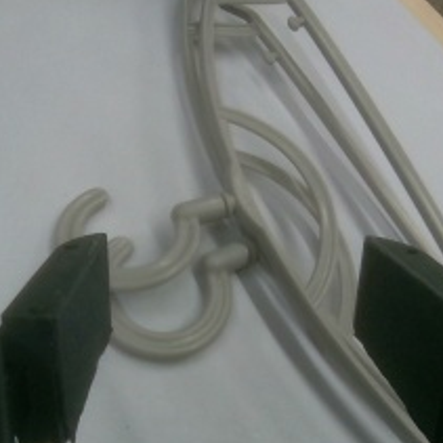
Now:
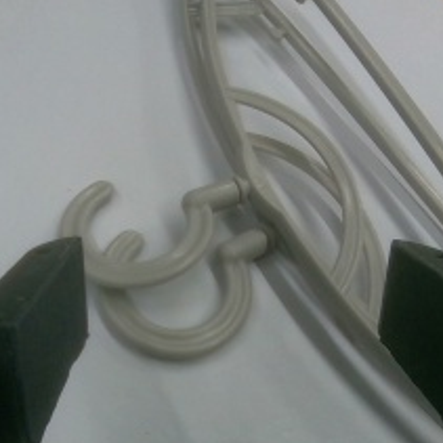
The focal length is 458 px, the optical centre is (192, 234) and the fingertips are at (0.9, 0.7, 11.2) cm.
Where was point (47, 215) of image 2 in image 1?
[43, 218]
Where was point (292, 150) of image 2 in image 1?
[278, 169]
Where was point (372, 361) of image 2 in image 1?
[337, 369]
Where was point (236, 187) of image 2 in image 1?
[222, 203]
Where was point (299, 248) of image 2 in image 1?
[277, 262]
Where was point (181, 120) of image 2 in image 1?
[175, 135]
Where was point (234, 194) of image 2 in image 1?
[220, 208]
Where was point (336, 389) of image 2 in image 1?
[304, 394]
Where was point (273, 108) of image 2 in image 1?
[263, 129]
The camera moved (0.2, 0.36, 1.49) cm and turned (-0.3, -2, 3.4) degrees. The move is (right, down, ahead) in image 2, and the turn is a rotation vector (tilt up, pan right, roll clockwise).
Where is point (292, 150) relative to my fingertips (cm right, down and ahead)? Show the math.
In image 1: (278, 169)
Lens distortion: small
With the camera's turn undone = (278, 169) rotated by (0.3, 2, -3.4) degrees = (291, 161)
Parallax in y = 161 - 150 = 11 px
Pixels from centre = 161 - 234 = -73 px
Depth = (focal length · move down - pixels from centre · move ahead) / parallax = (458 · 0.36 - (-73) · 1.49) / 11 = (164.88 - (-108.77)) / 11 = 273.65 / 11 = 24.9 cm
Right of the camera = (x - centre x) · depth / focal length = (292 - 192) · 24.9 / 458 = 5.4 cm
Down from the camera = (y - centre y) · depth / focal length = (150 - 234) · 24.9 / 458 = -4.6 cm
From the fingertips = (right, down, depth) - fingertips = (5.4, -4.6, 24.9) - (0.9, 0.7, 11.2) = (4.5, -5.3, 13.7) cm
Between the fingers? no
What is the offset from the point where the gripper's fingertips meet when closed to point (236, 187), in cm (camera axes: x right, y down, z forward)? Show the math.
In image 1: (222, 203)
Lens distortion: small
With the camera's turn undone = (222, 203) rotated by (0.3, 2, -3.4) degrees = (236, 198)
Parallax in y = 198 - 187 = 11 px
Pixels from centre = 198 - 234 = -36 px
Depth = (focal length · move down - pixels from centre · move ahead) / parallax = (458 · 0.36 - (-36) · 1.49) / 11 = (164.88 - (-53.64)) / 11 = 218.52 / 11 = 19.9 cm
Right of the camera = (x - centre x) · depth / focal length = (236 - 192) · 19.9 / 458 = 1.9 cm
Down from the camera = (y - centre y) · depth / focal length = (187 - 234) · 19.9 / 458 = -2.0 cm
From the fingertips = (right, down, depth) - fingertips = (1.9, -2.0, 19.9) - (0.9, 0.7, 11.2) = (1.0, -2.7, 8.7) cm
Between the fingers? no
